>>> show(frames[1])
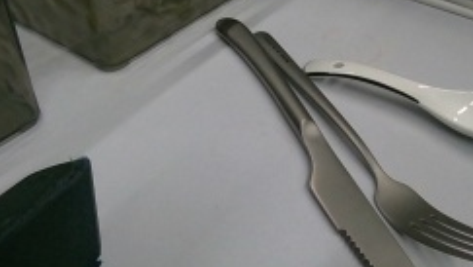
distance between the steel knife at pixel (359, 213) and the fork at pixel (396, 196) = 0.9 inches
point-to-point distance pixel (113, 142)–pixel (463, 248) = 6.4 inches
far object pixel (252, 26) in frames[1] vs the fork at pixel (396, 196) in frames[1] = pixel (252, 26) in frames[1]
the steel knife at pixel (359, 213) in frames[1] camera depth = 7.1 inches
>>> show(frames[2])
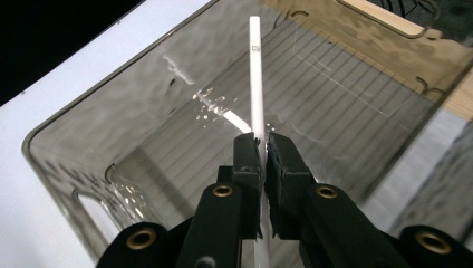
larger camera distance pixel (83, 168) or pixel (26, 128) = pixel (26, 128)
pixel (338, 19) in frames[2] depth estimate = 9.3 inches
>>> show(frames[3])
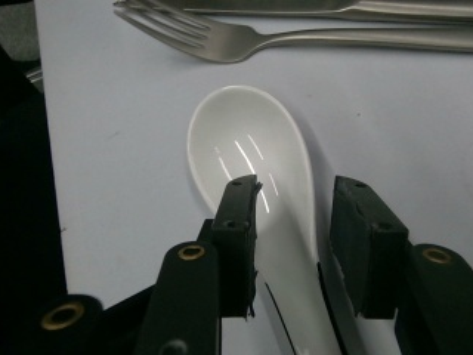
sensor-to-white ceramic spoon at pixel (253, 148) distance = 4.5 inches
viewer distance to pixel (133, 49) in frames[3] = 6.7 inches
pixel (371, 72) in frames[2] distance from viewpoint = 8.8 inches
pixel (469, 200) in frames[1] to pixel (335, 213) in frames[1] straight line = 2.8 inches
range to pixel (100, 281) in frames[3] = 5.0 inches
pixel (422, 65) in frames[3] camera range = 4.9 inches
